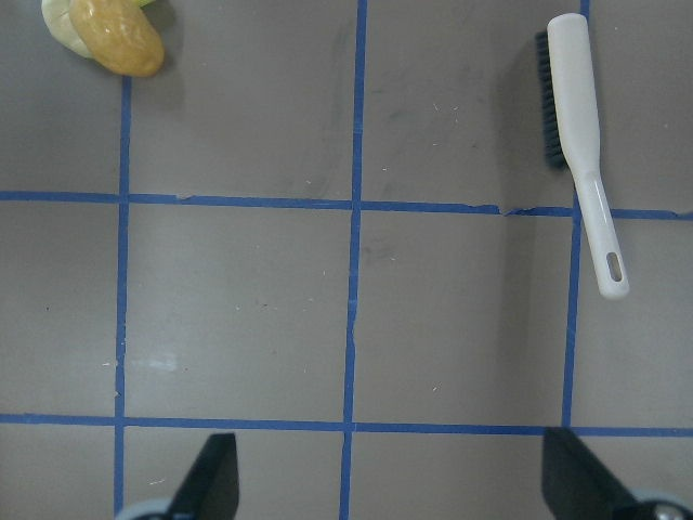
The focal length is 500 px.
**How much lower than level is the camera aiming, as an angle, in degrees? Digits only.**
87

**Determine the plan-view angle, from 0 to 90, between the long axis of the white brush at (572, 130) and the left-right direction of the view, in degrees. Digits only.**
84

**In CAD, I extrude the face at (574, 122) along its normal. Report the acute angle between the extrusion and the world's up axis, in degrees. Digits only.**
23

